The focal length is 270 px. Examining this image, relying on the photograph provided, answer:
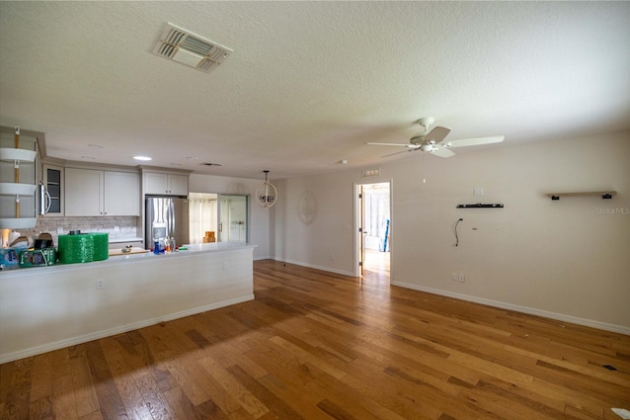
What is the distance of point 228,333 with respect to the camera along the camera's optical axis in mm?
3290

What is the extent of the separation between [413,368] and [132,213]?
18.8 ft

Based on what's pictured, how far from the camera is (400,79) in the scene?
196cm

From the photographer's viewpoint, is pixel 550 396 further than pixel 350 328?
No

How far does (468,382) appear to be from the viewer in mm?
2355

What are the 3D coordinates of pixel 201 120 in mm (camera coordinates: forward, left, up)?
(2812, 1160, 922)

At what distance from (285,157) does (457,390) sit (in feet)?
12.5

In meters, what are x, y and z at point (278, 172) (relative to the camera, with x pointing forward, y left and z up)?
(6.59, 0.87, 0.90)

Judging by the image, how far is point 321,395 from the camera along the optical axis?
218 centimetres

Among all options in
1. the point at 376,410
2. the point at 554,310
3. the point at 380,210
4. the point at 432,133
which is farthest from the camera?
the point at 380,210

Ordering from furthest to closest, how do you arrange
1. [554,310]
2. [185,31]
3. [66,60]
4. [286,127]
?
[554,310] → [286,127] → [66,60] → [185,31]

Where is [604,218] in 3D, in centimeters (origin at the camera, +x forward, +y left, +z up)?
(343, -363, -11)

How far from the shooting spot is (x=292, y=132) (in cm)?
326

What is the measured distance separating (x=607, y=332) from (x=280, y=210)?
6725mm

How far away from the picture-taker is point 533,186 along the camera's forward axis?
12.8 ft

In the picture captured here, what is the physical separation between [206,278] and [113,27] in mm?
3352

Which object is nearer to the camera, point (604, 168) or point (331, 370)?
point (331, 370)

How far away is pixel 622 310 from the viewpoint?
131 inches

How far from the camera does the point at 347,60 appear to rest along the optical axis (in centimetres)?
172

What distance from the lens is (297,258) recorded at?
752 centimetres

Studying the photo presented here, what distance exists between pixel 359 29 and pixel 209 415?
2670 mm

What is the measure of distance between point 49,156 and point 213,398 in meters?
5.01

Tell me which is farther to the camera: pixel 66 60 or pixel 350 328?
pixel 350 328
